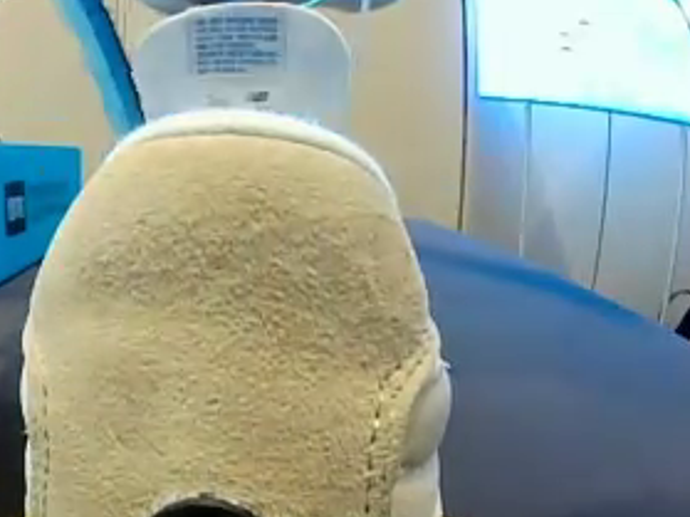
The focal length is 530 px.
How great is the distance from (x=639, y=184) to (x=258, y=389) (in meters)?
2.794

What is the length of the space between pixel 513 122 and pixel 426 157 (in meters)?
0.433

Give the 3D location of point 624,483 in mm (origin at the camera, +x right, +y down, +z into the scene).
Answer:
(128, 91, 192)

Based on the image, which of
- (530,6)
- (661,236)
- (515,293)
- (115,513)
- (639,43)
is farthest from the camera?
(661,236)

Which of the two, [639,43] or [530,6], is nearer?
[639,43]

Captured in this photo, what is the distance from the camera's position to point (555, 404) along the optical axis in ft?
0.883

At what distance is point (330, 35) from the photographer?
170 mm

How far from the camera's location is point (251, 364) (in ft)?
0.238

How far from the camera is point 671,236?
239.6cm

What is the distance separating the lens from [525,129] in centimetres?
212.8

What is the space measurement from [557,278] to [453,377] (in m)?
0.392

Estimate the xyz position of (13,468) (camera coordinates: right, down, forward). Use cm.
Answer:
(-12.8, 8.1, 16.2)

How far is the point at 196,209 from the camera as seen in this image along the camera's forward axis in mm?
73

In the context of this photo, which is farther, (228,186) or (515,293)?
(515,293)

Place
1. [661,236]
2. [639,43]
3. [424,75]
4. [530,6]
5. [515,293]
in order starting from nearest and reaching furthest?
[515,293]
[639,43]
[530,6]
[424,75]
[661,236]

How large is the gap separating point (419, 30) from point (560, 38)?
63.9 centimetres

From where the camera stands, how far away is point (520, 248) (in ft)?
7.604

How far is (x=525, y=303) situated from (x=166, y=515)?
47.4 cm

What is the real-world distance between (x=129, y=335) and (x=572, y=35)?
6.920ft

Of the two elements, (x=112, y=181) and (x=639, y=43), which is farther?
(x=639, y=43)

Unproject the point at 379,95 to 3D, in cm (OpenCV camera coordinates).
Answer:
(17.1, -71.5, 222.7)

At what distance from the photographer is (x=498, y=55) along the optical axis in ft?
6.242

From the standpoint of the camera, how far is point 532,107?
6.913ft
